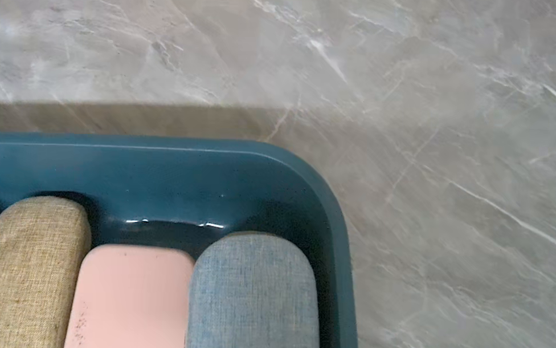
Locate a blue case and estimate the distance from the camera (centimeters).

<252, 340>, 15.9 cm

Tell me if the tub located at <24, 148> is farther away than the spot at pixel <499, 240>. Reply YES or NO.

NO

